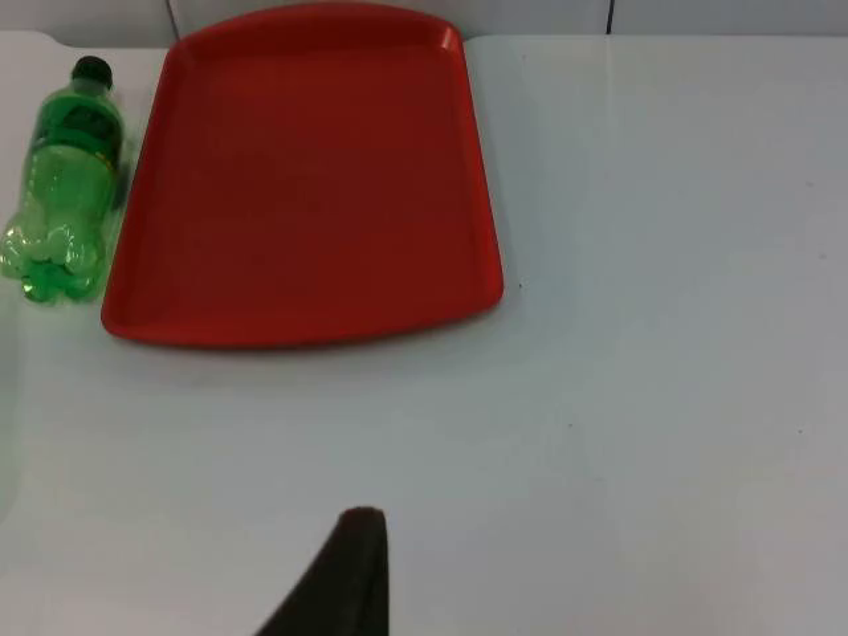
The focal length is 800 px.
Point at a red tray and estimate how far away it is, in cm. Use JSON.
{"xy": [306, 174], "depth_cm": 60.7}
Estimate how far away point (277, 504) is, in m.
0.432
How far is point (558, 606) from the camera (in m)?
0.390
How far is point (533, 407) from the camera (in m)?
0.465
